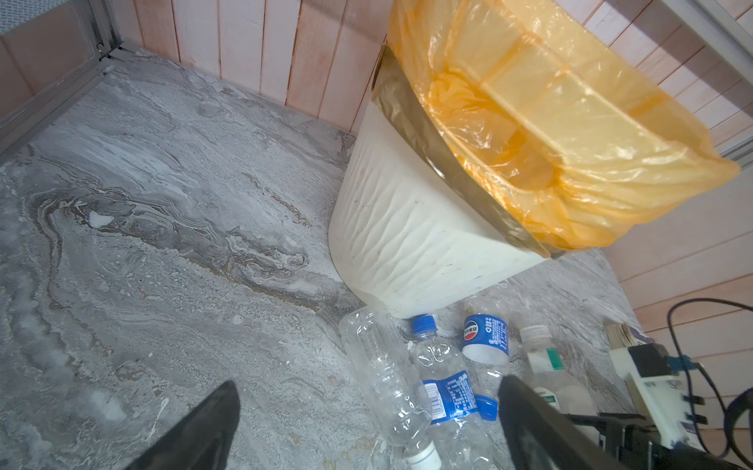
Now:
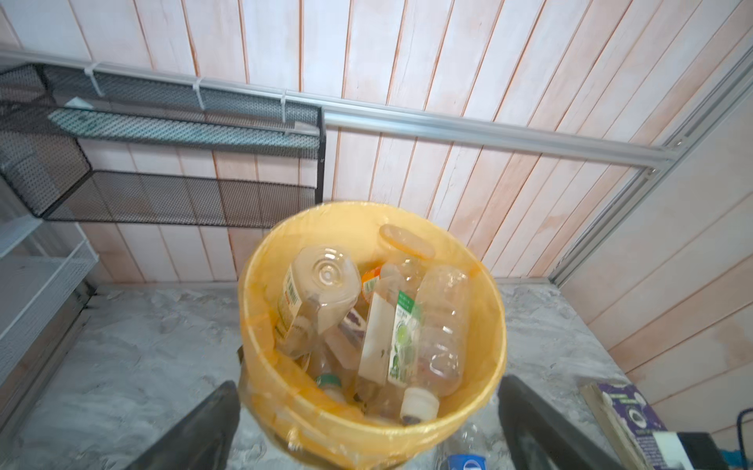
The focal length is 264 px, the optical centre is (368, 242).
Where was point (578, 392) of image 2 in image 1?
[603, 328]
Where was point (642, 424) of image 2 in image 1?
hidden
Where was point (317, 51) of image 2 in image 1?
out of view
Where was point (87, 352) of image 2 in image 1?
[112, 97]
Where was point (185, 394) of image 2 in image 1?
[224, 181]
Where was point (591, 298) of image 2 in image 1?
[629, 260]
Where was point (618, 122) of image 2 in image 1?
out of view
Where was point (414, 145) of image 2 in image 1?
out of view
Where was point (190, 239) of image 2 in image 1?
[250, 15]
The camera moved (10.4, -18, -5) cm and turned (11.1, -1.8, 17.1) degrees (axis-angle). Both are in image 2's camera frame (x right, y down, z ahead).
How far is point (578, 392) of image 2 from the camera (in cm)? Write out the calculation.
Match in image 1: (603, 328)
Lens distortion: small, but non-square pixels can throw off triangulation
Estimated depth ≈ 55.1 cm
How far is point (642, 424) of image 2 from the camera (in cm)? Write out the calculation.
Match in image 1: hidden, so can't triangulate
Estimated depth ≈ 50.1 cm
